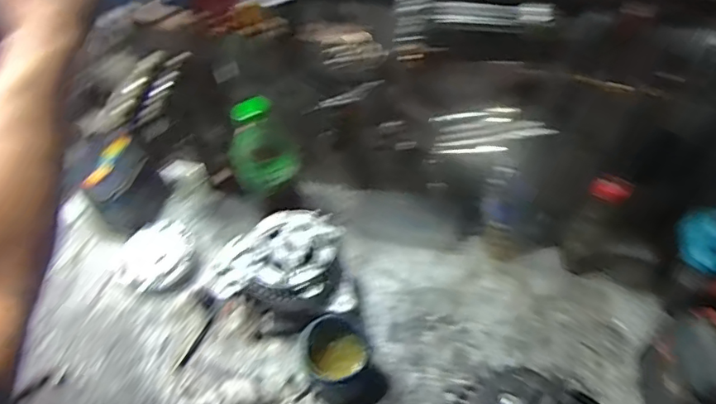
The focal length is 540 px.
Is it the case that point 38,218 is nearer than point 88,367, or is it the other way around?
point 38,218

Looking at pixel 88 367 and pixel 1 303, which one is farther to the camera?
pixel 88 367

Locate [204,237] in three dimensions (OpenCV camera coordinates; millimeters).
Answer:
(-249, 57, 873)

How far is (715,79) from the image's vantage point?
0.586m

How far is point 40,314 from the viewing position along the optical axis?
31.08 inches

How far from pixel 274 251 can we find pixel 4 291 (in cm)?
33.9

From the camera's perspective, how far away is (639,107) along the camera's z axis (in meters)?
0.626

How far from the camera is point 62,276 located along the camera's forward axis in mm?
826

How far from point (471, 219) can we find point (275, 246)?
0.307m

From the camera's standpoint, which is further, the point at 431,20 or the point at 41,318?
the point at 41,318

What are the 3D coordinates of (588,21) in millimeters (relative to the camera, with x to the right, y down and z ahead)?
(246, -192, 573)

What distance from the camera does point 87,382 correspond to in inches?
28.95

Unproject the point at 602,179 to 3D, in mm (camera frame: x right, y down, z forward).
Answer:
(306, -28, 672)

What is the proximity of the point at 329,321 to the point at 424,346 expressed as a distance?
16.6 cm

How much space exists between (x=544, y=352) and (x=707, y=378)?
21.4 centimetres

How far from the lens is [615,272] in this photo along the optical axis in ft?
2.608

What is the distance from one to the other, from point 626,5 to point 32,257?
59.8cm

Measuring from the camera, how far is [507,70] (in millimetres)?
666

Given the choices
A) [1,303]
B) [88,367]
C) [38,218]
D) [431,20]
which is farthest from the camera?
[88,367]

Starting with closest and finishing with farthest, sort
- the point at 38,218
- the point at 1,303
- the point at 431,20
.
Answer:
the point at 1,303 < the point at 38,218 < the point at 431,20

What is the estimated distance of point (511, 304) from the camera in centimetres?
77.9

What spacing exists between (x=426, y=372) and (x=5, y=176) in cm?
54.0

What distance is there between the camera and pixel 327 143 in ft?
2.552
